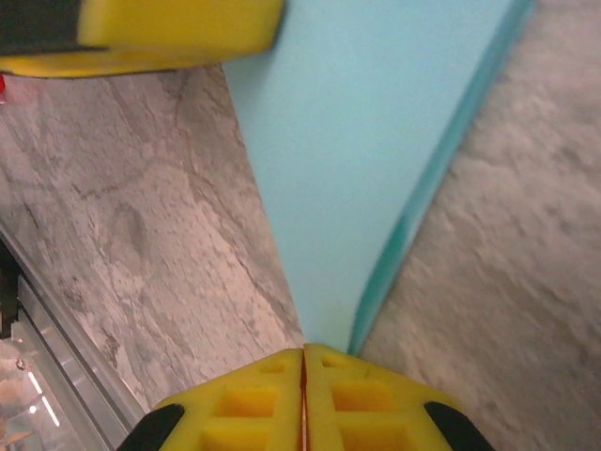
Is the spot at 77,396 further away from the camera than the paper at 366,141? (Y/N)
Y

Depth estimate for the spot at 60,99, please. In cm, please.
17 cm

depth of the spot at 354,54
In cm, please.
7 cm

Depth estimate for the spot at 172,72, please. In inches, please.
5 in

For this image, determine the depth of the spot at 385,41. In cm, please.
7 cm

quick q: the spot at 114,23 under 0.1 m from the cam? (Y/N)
Y

